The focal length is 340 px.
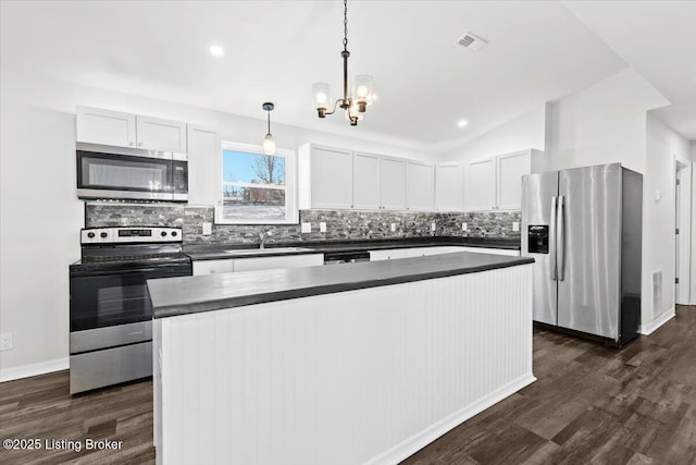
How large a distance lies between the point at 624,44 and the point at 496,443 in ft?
9.29

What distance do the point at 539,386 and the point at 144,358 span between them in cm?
309

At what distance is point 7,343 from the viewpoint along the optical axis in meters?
2.75

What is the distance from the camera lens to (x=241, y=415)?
50.4 inches

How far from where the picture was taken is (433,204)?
5332mm

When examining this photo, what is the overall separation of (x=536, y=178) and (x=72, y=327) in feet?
15.5

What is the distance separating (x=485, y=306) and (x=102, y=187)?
3.17 metres

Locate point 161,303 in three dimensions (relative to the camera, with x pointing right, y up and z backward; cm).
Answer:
(-63, -24, -113)

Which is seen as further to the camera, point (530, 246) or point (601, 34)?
point (530, 246)

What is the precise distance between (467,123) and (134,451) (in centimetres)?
500

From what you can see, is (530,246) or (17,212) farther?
(530,246)

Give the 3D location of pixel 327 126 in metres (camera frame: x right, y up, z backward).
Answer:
(-0.27, 1.39, -4.44)

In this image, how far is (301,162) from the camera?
14.1ft

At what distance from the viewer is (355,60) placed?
315 cm

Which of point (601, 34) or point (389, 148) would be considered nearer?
point (601, 34)

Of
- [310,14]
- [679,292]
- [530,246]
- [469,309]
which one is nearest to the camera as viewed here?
[469,309]

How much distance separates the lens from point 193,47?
2.68 metres

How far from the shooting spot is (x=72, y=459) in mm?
1807

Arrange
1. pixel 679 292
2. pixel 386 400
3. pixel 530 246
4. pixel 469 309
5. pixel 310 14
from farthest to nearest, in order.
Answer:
pixel 679 292
pixel 530 246
pixel 310 14
pixel 469 309
pixel 386 400

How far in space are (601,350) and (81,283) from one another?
4.62m

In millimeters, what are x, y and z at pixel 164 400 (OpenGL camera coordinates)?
(-610, -558, -1122)

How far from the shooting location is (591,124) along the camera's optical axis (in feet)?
13.8

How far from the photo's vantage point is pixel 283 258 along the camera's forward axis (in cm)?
342
